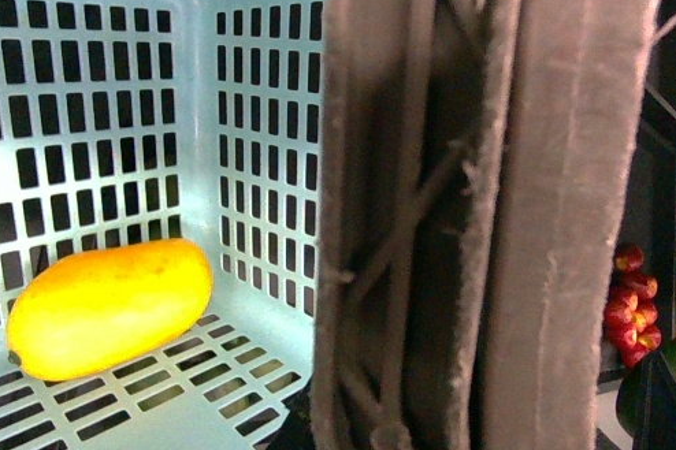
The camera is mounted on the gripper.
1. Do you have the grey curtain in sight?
no
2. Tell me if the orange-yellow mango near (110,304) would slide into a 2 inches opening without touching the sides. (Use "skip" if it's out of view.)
no
